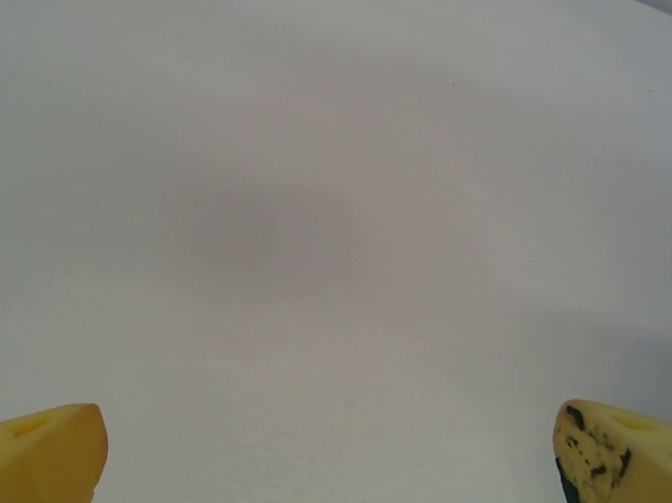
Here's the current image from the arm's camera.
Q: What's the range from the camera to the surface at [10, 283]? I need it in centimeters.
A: 21.3 centimeters
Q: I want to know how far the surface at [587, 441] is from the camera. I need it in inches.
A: 3.2 inches
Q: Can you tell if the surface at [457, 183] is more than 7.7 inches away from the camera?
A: yep
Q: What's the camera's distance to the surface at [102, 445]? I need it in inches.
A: 3.6 inches
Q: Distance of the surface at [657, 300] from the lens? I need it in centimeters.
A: 32.0 centimeters
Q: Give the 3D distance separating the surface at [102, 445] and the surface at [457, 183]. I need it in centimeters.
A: 26.6 centimeters
